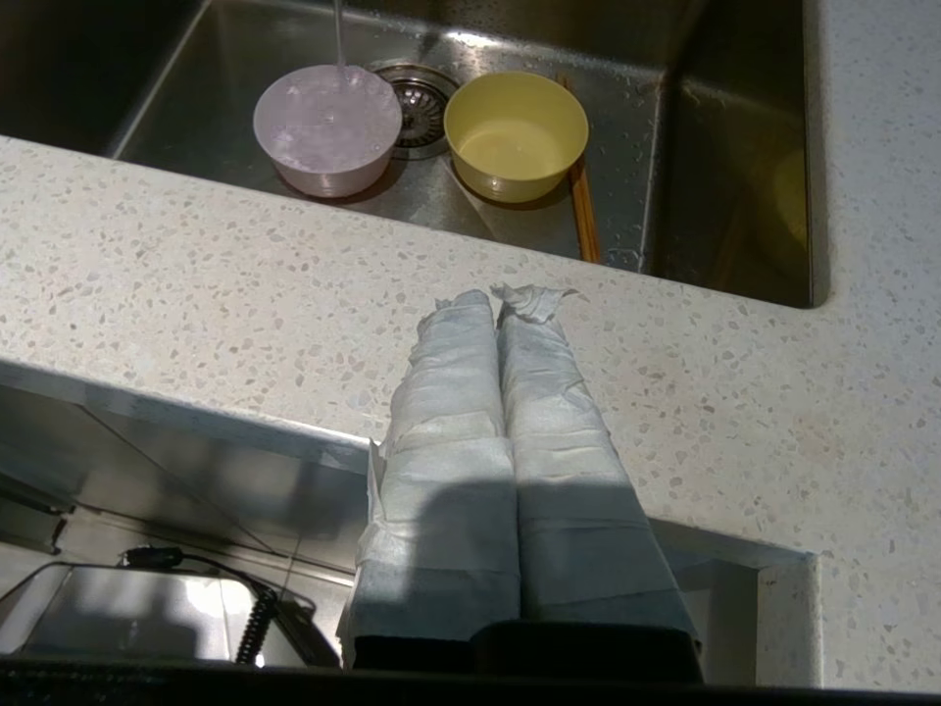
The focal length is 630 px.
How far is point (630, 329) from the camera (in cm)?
23.7
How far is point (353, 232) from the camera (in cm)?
25.0
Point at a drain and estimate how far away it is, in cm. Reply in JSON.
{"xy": [424, 89], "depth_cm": 59.7}
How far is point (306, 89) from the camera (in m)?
0.534
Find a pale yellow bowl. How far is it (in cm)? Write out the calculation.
Position in the image: (517, 121)
Opposite edges: (452, 153), (585, 116)
Size in pixels = √((585 − 452)² + (153 − 116)²) = 138 px
Actual size ≈ 11.7 cm
Depth = focal length × actual size / size in pixels = 630 × 11.7 / 138 = 53.4 cm
